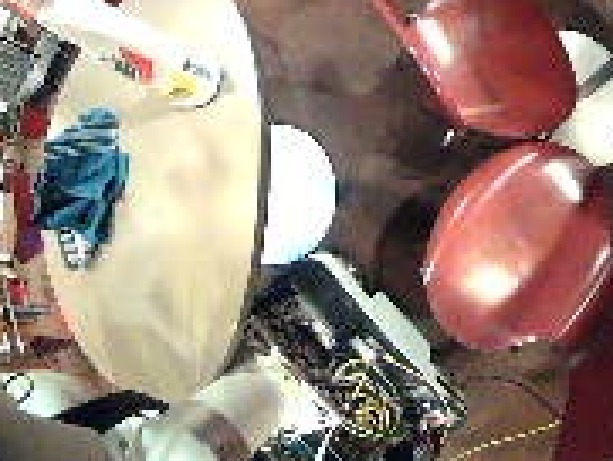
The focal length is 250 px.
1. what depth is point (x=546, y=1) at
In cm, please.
around 50.1 centimeters
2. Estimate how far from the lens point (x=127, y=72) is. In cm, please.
around 20.5 centimeters
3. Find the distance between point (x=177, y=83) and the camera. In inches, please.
around 9.1 inches
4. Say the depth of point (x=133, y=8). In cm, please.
around 38.0 centimeters
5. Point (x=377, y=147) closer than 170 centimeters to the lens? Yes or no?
yes
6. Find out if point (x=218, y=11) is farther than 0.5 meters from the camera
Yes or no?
no
